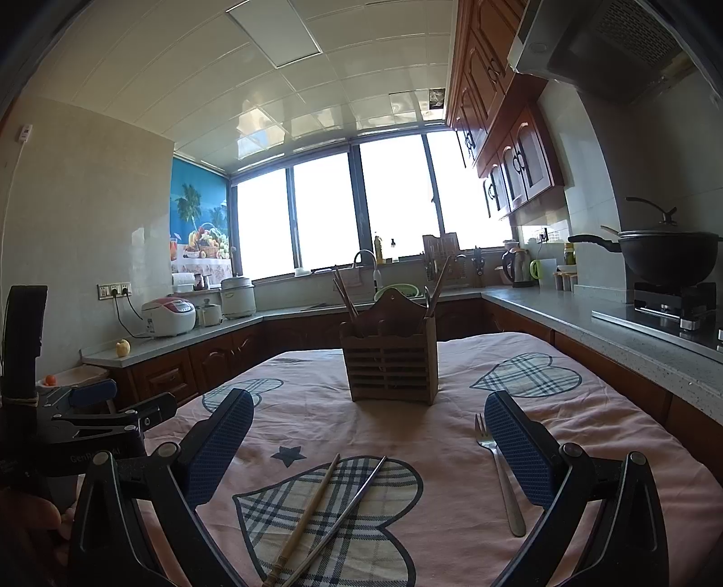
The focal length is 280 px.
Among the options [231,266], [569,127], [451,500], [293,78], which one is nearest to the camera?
[451,500]

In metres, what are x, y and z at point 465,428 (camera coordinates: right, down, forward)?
(0.119, 0.144, 0.301)

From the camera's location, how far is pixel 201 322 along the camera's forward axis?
1.427 metres

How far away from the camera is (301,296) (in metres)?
2.165

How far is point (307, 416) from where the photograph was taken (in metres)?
0.387

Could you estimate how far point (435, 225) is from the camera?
2.047 meters

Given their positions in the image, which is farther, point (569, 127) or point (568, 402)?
point (569, 127)

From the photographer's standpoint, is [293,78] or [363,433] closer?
[363,433]

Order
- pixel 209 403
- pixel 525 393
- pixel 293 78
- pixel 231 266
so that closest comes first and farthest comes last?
pixel 525 393
pixel 209 403
pixel 293 78
pixel 231 266

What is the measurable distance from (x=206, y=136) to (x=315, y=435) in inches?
86.38

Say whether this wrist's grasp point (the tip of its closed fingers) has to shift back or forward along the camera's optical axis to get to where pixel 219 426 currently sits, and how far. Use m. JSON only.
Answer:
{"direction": "back", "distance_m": 0.045}

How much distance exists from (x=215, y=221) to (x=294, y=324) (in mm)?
1325

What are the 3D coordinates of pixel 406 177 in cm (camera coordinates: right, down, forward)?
(31.6, -105.9, 204.4)

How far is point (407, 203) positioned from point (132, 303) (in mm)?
2051

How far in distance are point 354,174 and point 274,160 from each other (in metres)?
0.801

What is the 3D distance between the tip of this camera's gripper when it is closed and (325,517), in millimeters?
157

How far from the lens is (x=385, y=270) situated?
6.648 ft

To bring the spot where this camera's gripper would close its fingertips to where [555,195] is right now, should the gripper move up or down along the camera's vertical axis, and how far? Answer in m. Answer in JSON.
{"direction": "up", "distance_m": 0.535}

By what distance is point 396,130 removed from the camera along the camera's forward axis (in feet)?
6.482

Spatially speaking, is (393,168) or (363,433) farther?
(393,168)

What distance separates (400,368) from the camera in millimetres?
398

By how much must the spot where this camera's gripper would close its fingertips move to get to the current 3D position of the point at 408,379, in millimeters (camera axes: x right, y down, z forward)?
(59, 66, 267)

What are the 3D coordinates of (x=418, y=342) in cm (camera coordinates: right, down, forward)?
(7.2, 4.6, 38.2)

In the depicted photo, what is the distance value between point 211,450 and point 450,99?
212.3 cm

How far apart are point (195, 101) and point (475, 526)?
2.052 m

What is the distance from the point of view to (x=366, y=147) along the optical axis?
2.067 m

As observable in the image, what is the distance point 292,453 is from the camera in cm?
29.1
